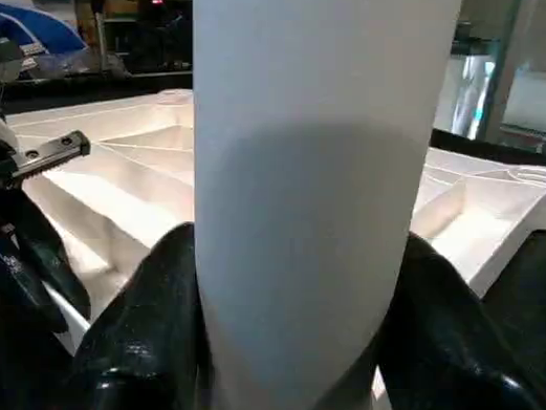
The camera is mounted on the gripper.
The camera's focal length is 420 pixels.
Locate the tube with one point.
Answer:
[324, 162]
